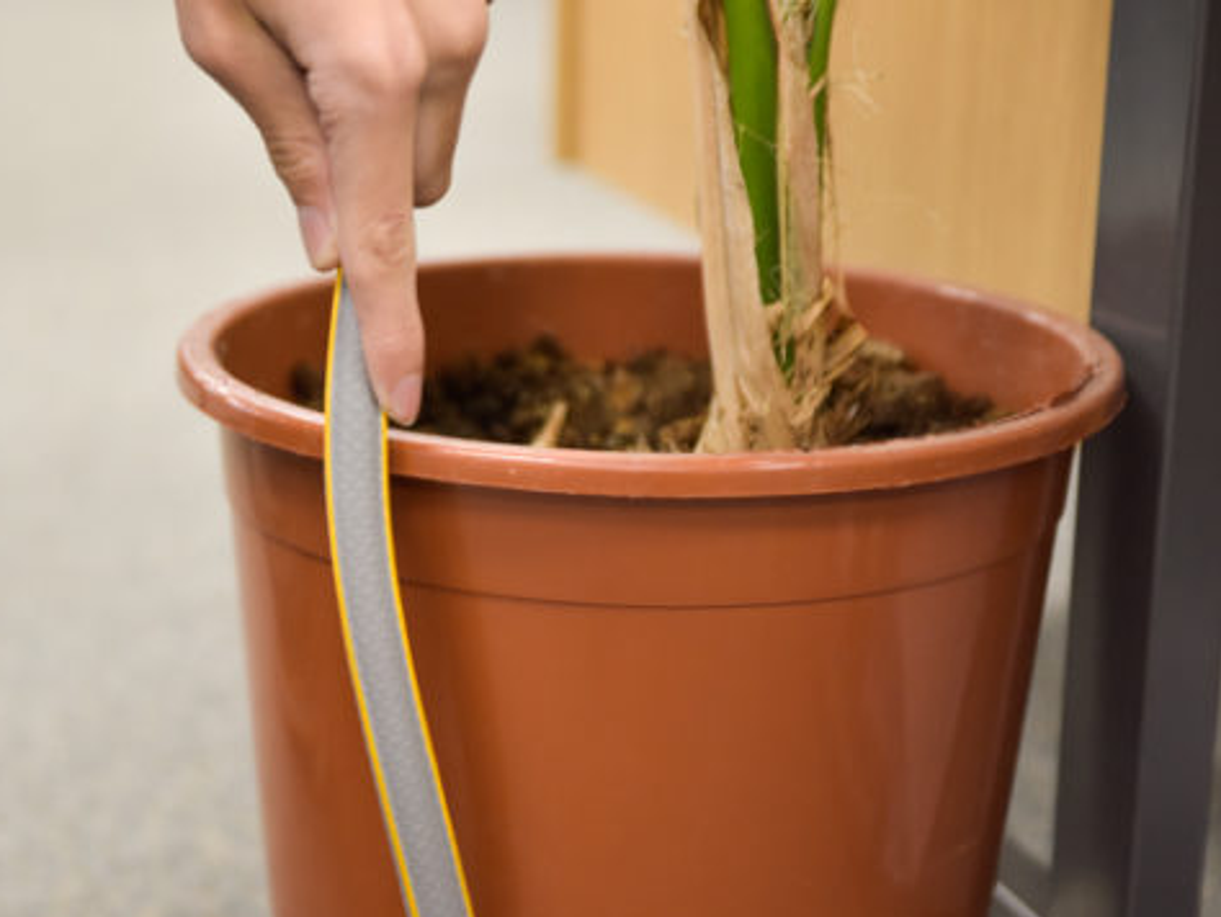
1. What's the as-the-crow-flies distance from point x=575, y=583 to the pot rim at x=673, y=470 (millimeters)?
46
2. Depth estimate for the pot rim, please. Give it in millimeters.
770
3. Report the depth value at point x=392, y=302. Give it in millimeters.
785
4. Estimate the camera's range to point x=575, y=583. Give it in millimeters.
796
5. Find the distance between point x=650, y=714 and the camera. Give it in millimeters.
804
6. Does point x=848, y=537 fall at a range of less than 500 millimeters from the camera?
Nope
